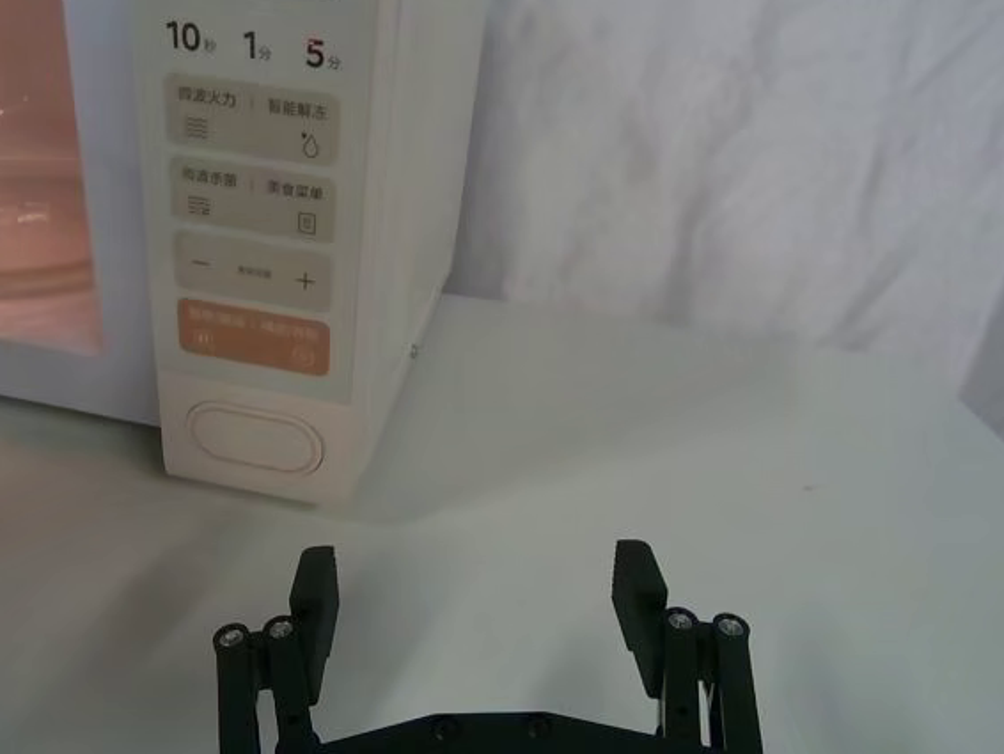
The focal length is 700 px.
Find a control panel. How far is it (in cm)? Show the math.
Pixel: (258, 185)
Edges: (143, 136), (367, 154)
Apparent size = sqrt((367 - 143)^2 + (154 - 136)^2) = 225 px
True size ≈ 7.6 cm
Depth = focal length * true size / apparent size = 700 * 7.6 / 225 = 23.6 cm
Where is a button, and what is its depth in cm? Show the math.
Pixel: (252, 437)
Edges: (188, 425), (322, 453)
Apparent size = sqrt((322 - 188)^2 + (453 - 425)^2) = 137 px
True size ≈ 5.6 cm
Depth = focal length * true size / apparent size = 700 * 5.6 / 137 = 28.6 cm
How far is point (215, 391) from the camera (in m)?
0.27
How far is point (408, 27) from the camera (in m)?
0.23
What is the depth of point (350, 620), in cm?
25.9
